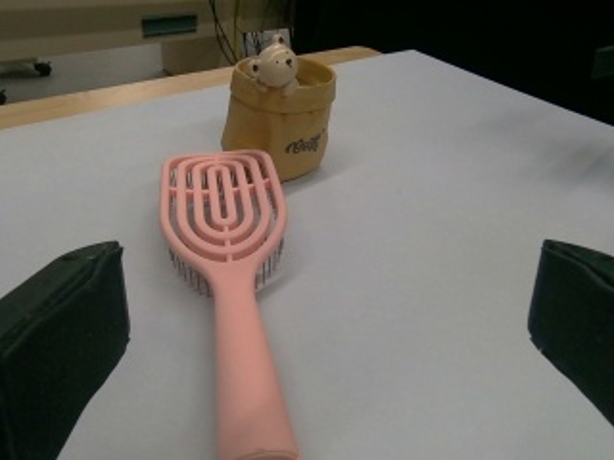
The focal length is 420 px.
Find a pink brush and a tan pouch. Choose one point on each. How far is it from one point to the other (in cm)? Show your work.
Pink brush: pixel (223, 206), depth ≈ 25.2 cm
Tan pouch: pixel (277, 123), depth ≈ 29.3 cm
Gap in the image plane ≈ 6.8 cm
Depth gap = 29.3 - 25.2 = 4.1 cm
Straight-line distance = √(gap in the image plane² + depth gap²) = √(6.8² + 4.1²) = 7.9 cm
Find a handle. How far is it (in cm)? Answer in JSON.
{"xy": [258, 436], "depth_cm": 14.4}
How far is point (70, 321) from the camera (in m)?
0.069
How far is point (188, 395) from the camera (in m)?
0.188
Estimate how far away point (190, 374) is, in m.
0.196
